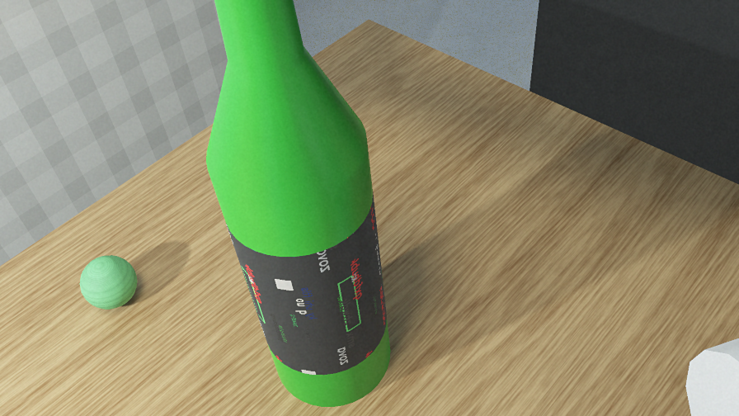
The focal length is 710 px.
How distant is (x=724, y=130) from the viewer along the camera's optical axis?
0.937 metres

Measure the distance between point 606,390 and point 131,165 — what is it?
66.9 centimetres

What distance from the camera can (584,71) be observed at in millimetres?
1041

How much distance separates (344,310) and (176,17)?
23.36 inches

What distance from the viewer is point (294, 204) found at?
0.309 metres

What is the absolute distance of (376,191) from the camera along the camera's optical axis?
1.865 feet

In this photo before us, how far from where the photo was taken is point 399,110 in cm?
63.4

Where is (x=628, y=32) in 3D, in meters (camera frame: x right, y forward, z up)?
(0.347, 0.951, 0.234)

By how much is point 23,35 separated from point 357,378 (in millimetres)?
532

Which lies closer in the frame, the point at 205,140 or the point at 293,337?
the point at 293,337

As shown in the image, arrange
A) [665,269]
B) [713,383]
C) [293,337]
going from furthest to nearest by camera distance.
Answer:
1. [665,269]
2. [293,337]
3. [713,383]

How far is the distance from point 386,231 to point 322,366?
0.510 ft

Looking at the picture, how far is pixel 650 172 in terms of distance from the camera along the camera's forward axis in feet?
1.831

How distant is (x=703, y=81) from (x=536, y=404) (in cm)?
64.9

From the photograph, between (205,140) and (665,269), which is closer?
(665,269)

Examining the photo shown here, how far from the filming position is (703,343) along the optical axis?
0.453 metres

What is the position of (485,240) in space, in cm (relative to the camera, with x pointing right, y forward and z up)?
(8.6, 52.5, -2.4)

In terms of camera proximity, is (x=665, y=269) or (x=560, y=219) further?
(x=560, y=219)

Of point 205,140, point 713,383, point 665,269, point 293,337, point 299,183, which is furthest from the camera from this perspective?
point 205,140

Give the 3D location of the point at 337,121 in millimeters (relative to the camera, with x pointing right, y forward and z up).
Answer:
(-14, 310, 38)

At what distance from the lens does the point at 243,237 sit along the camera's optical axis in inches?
13.23

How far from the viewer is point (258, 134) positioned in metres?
0.296
